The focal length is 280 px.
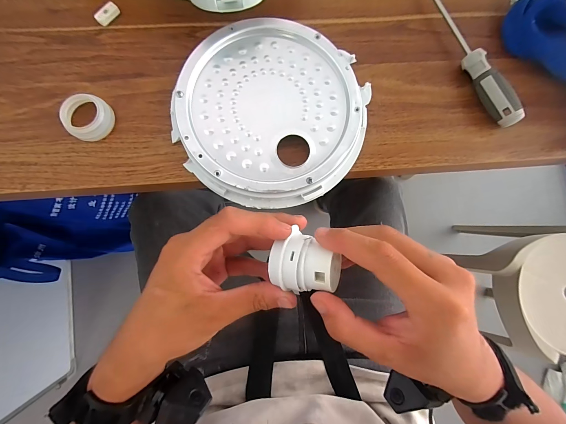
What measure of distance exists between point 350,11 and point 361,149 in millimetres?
167

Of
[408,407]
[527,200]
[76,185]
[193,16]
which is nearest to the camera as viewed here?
[408,407]

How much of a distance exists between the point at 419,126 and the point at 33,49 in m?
0.421

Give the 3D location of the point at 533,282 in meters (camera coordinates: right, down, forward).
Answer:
(0.521, 0.147, 0.574)

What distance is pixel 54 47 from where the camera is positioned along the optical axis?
291 mm

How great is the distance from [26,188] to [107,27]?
189 millimetres

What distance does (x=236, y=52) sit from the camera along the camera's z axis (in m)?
0.288

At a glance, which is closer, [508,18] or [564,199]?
[508,18]

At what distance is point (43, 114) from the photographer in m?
0.279

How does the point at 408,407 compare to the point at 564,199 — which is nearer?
the point at 408,407

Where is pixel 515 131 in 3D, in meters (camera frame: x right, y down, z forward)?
(0.264, -0.092, 0.313)

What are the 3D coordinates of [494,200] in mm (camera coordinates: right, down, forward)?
(799, -44, 1044)

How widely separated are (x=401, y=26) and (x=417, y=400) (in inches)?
14.88

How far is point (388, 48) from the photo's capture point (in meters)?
0.313

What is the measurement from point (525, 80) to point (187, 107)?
381 millimetres

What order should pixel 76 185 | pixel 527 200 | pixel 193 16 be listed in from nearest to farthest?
pixel 76 185, pixel 193 16, pixel 527 200

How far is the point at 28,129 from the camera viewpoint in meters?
0.278

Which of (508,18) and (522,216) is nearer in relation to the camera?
(508,18)

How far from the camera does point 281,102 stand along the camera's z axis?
0.286 meters

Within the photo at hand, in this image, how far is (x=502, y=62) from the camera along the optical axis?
0.318m

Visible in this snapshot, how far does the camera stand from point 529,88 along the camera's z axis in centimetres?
32.0

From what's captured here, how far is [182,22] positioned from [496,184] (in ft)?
3.791

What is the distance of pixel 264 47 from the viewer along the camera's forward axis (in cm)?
29.1
